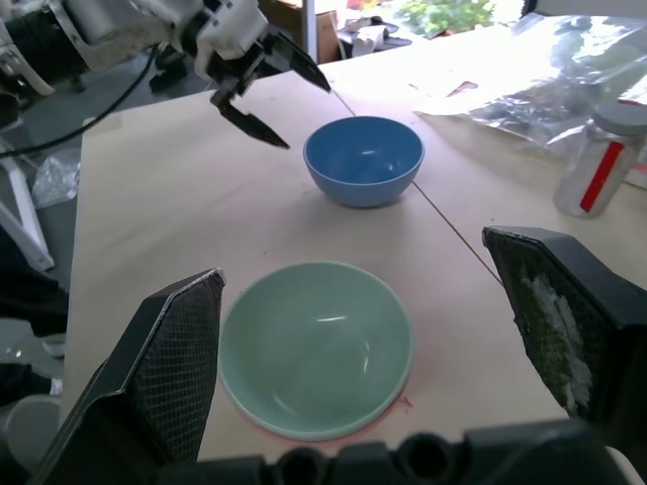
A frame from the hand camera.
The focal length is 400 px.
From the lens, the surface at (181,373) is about 7.3 centimeters away.
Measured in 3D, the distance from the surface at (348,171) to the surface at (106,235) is 28.9 centimeters.
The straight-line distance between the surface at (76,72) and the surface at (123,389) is 35.6 centimeters.
